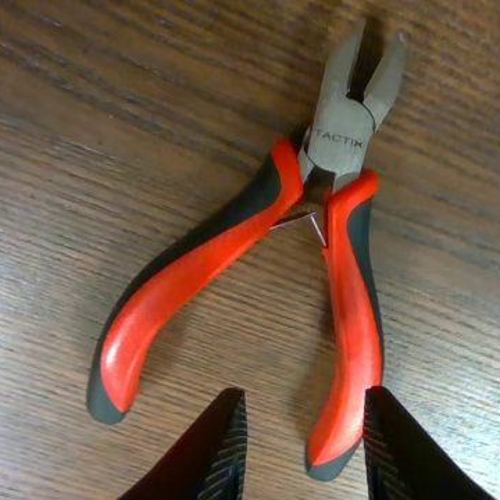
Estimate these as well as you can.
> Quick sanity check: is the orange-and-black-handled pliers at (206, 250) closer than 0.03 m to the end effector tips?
nope
